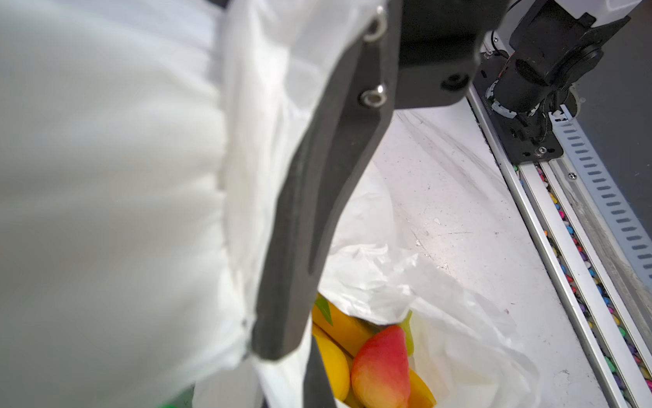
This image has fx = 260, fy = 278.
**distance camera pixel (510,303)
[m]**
Around 0.337 meters

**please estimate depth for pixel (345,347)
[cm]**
Around 26.1 centimeters

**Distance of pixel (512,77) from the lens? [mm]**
Around 391 millimeters

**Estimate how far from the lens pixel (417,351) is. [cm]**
Around 28.1 centimeters

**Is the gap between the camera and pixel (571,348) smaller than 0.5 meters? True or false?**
True

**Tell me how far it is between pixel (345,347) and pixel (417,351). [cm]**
Around 7.8 centimeters

